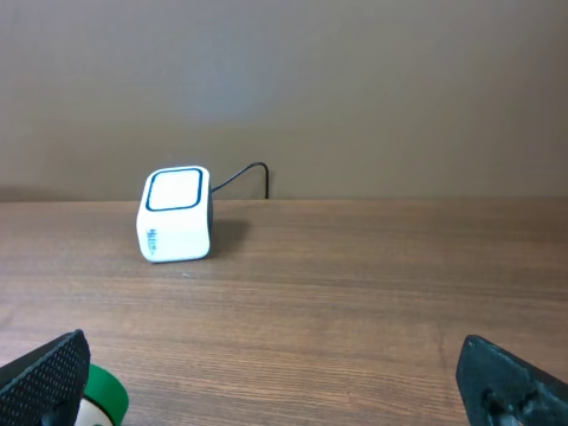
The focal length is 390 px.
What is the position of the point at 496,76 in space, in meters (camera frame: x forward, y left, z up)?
(0.517, -0.284, 0.183)

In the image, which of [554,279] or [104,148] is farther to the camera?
[104,148]

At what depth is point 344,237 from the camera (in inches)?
20.41

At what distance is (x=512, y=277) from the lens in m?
0.416

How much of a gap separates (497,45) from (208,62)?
39.3 centimetres

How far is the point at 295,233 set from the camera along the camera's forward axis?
0.539 m

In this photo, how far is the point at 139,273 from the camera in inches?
18.54

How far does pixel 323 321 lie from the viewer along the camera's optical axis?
0.375m

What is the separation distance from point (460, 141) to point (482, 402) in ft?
1.785

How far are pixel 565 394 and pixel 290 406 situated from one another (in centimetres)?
25.8

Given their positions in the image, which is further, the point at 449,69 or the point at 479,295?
the point at 449,69

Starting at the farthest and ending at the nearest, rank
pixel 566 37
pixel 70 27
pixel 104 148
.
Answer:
1. pixel 104 148
2. pixel 70 27
3. pixel 566 37

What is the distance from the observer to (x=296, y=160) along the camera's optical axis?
615 mm

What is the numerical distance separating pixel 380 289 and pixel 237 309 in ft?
0.503

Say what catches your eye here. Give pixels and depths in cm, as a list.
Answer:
- plain beige wall [395,82]: 53.9 cm

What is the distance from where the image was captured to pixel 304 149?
0.604m

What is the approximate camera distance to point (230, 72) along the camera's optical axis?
56.6 centimetres

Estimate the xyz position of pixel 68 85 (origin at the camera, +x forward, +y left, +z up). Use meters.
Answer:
(0.613, 0.353, 0.208)
